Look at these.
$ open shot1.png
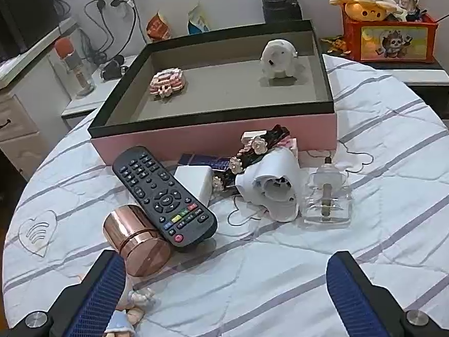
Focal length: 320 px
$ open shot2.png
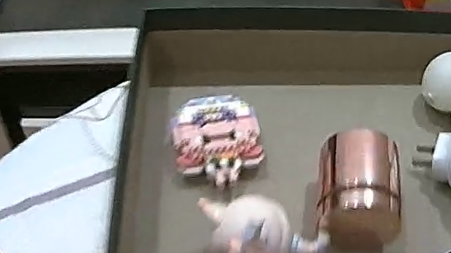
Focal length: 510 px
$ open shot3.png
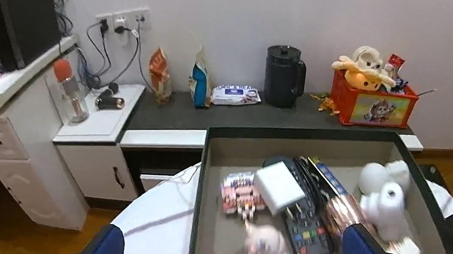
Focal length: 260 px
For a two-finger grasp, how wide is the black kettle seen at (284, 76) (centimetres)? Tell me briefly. Best guess: 15 cm.
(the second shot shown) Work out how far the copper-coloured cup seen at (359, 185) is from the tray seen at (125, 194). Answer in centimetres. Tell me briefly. Just about 12 cm.
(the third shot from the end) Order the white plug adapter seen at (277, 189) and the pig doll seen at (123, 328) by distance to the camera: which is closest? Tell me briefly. The pig doll, by the look of it.
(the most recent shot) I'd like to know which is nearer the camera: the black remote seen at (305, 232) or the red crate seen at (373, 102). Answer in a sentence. Pretty sure it's the black remote.
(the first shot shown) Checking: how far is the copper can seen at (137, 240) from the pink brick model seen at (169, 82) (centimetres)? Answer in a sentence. I get 27 cm.
